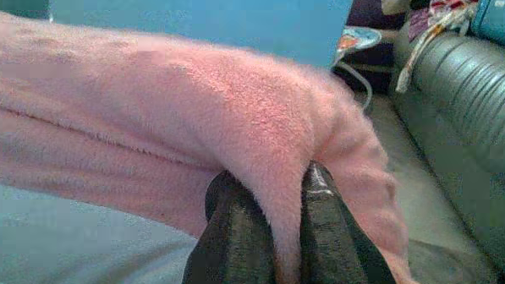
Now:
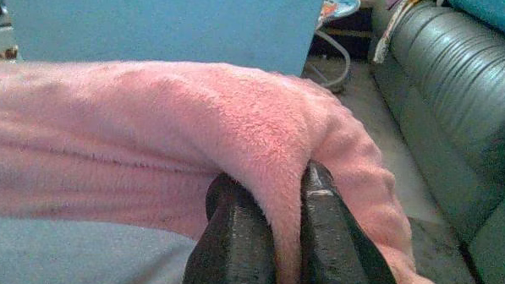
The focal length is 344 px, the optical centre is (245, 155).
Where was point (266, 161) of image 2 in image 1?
moved
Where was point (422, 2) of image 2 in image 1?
[445, 32]
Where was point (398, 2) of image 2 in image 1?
[420, 34]
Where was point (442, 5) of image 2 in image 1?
[466, 35]
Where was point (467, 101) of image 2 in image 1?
[498, 121]
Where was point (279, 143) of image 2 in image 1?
moved
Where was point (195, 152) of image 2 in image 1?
moved
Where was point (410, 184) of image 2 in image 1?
[439, 214]
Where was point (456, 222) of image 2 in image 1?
[493, 252]
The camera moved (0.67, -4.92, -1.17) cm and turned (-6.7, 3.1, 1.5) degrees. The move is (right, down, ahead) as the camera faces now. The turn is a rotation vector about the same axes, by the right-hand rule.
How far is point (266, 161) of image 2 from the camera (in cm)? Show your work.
Same point in image 1: it moved, so can't triangulate
Depth ≈ 6.9 cm
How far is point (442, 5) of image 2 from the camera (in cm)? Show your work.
Same point in image 1: (466, 35)
Lens distortion: small
With the camera's turn undone = (466, 35) rotated by (6.7, -3.1, -1.5) degrees = (447, -13)
Disparity in y = -13 − 5 = -18 px
Pixels from centre = -13 − 155 = -168 px
Depth = (focal length × move down − pixels from centre × move ahead) ÷ disparity = (344 × (-4.92) − (-168) × (-1.17)) ÷ (-18) = (-1692.48 − 196.56) ÷ (-18) = -1889.04 ÷ (-18) = 104.9 cm
